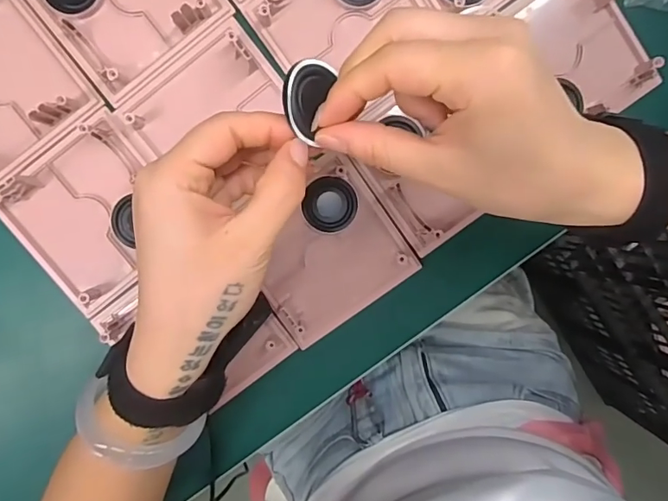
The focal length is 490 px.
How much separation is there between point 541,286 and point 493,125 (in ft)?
3.208

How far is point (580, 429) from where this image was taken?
44.7 cm

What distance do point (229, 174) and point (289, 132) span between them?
0.048 meters

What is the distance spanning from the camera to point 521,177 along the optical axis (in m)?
0.198

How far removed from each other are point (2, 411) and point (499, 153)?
407mm

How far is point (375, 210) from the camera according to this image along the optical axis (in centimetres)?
35.3

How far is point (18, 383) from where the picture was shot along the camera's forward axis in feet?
1.225

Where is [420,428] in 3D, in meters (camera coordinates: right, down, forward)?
(0.073, 0.150, 0.412)

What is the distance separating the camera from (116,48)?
0.337 m

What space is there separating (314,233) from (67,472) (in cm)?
20.7

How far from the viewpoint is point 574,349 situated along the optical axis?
113.3 cm

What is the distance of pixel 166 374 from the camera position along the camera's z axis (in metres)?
0.222

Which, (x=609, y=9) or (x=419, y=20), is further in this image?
(x=609, y=9)

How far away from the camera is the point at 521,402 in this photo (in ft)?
1.420

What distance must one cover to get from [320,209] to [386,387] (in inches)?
7.53

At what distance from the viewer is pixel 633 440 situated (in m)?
1.056

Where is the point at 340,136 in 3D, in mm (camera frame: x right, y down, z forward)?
(3, -50, 215)

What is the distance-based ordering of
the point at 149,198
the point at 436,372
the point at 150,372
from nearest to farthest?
the point at 149,198, the point at 150,372, the point at 436,372

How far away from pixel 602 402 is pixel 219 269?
119.0 centimetres

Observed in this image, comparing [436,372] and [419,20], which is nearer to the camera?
[419,20]

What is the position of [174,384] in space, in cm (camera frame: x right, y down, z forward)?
(-7.3, 6.2, 22.4)

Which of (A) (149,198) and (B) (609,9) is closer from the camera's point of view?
(A) (149,198)

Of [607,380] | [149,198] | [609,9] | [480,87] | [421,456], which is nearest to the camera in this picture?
[480,87]
